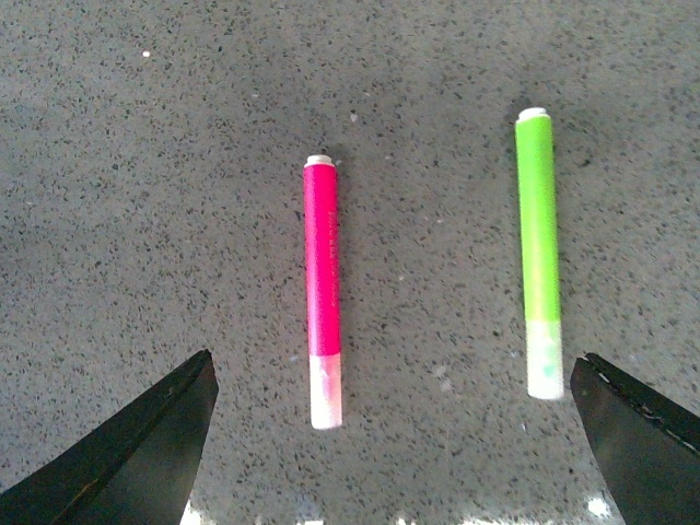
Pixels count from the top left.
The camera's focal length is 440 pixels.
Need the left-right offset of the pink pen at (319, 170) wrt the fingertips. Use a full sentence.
The off-center distance of the pink pen at (319, 170) from the gripper centerline is 0.9in to the left.
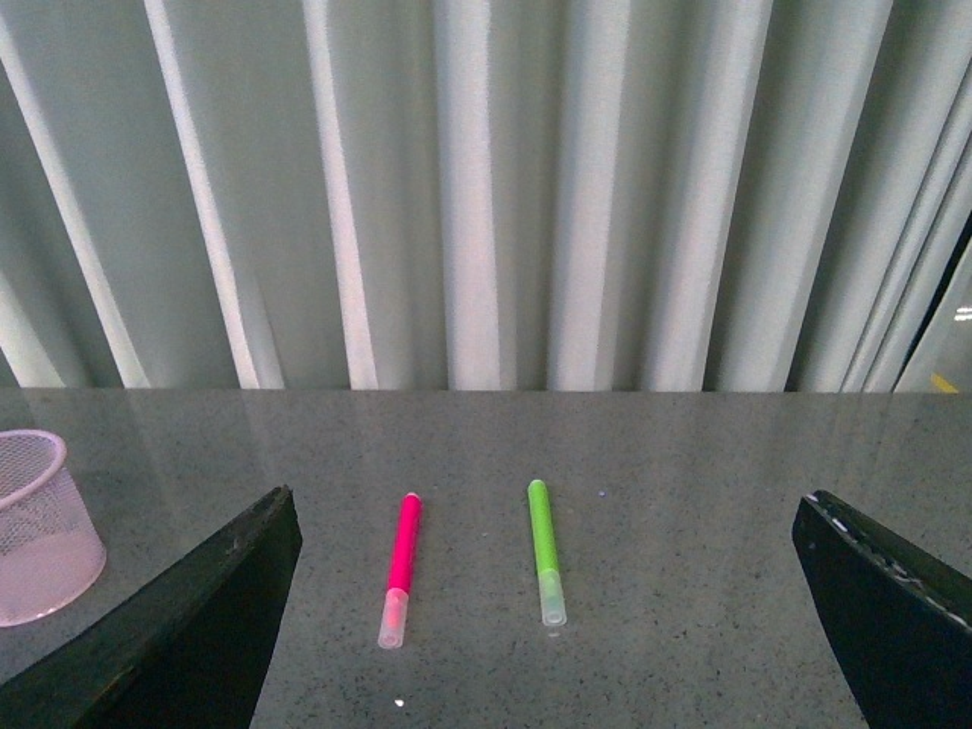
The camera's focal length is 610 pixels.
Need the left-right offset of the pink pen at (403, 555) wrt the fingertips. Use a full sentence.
The off-center distance of the pink pen at (403, 555) from the gripper centerline is 2.7in to the left.
